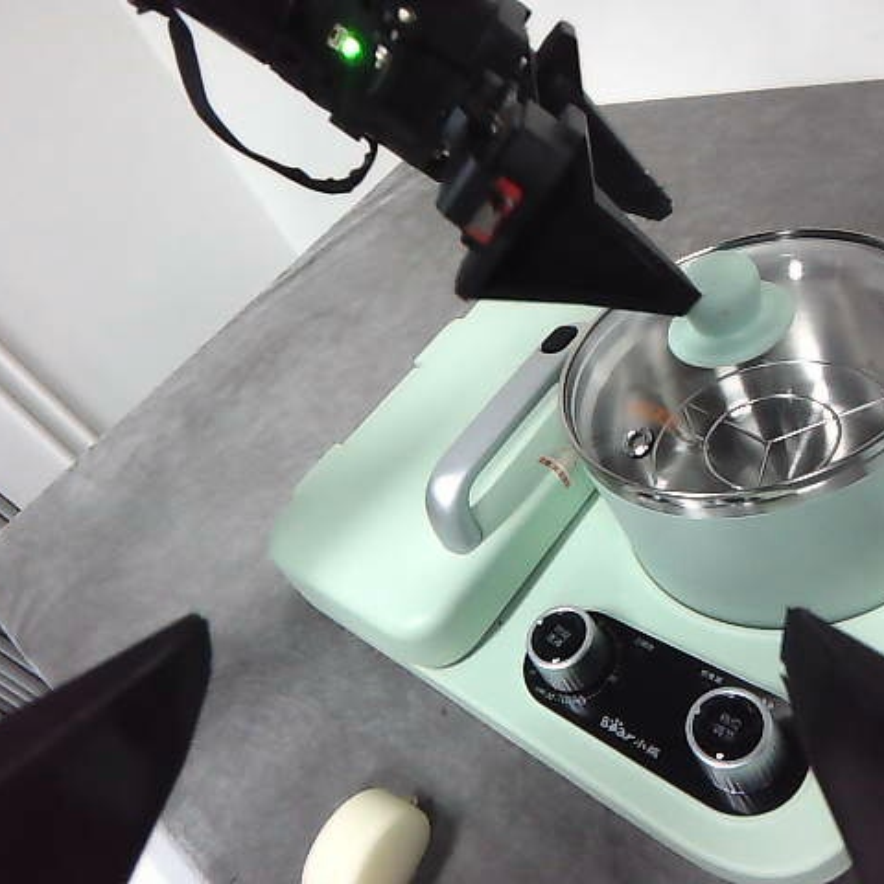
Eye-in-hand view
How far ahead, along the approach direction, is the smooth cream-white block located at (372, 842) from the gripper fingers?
18.5 cm.

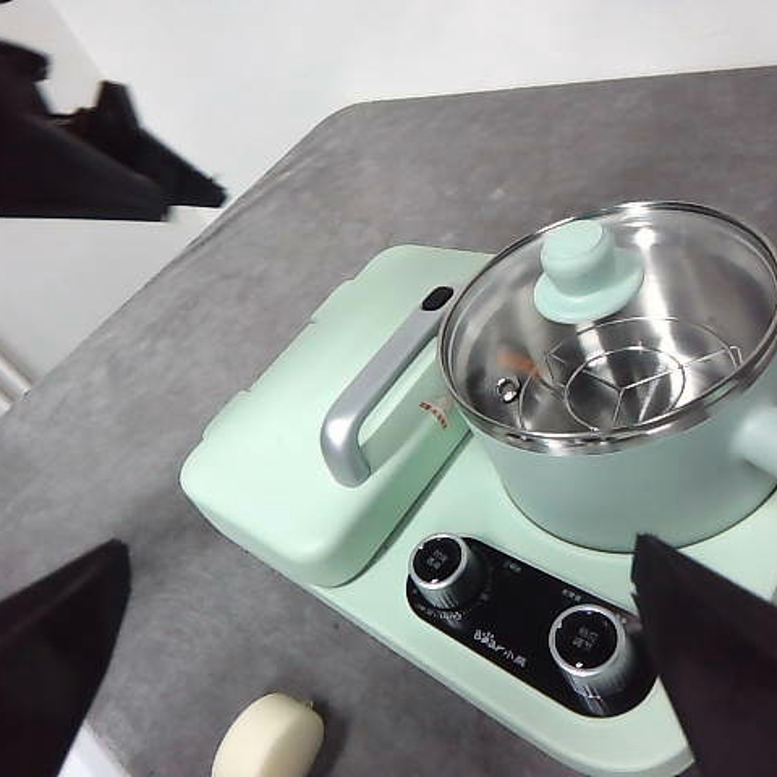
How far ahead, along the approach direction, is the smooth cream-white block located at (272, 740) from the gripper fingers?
18.5 cm.

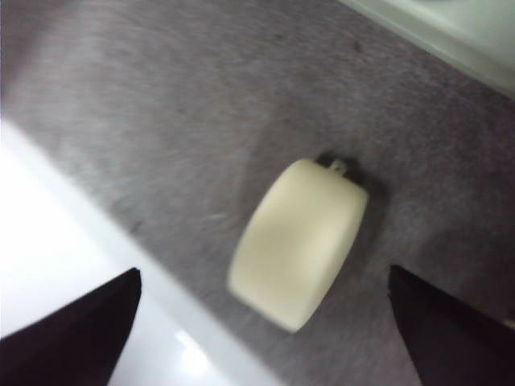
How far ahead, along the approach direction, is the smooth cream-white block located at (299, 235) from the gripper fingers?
0.7 cm.

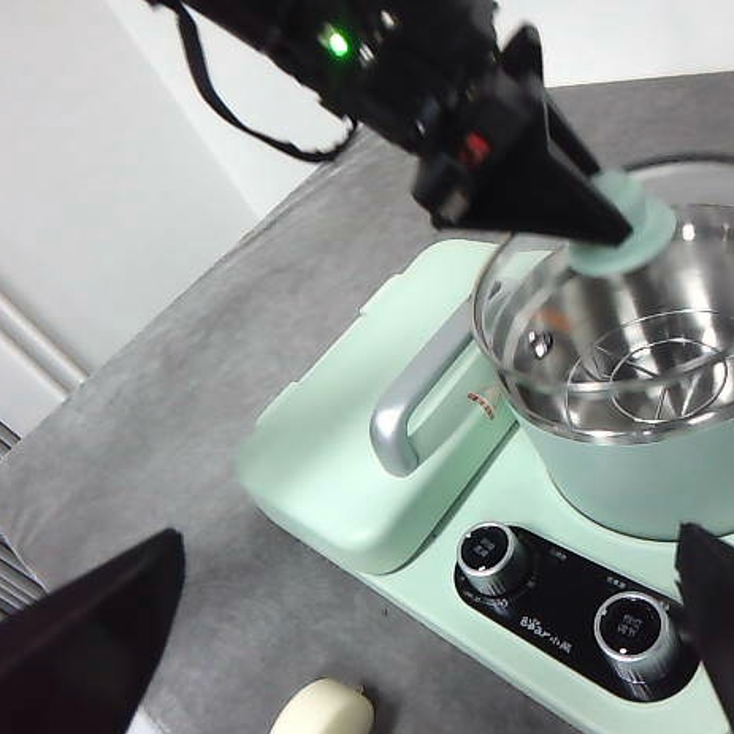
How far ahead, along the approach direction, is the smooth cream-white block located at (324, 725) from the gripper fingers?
18.5 cm.

